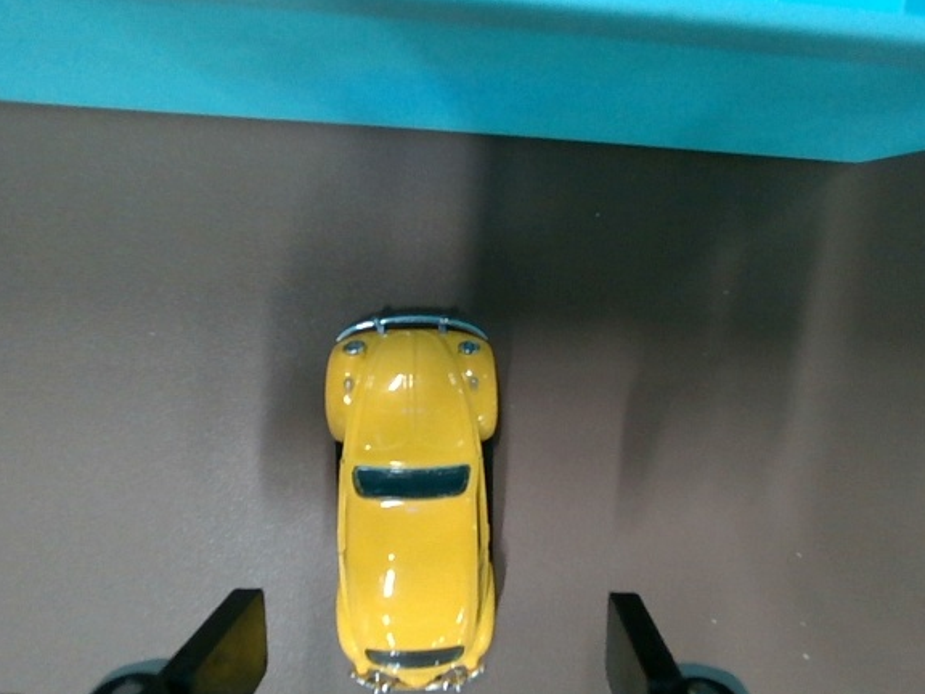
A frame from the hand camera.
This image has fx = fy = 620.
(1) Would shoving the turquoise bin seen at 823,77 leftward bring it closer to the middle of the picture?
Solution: yes
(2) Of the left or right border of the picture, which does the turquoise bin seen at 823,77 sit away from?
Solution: left
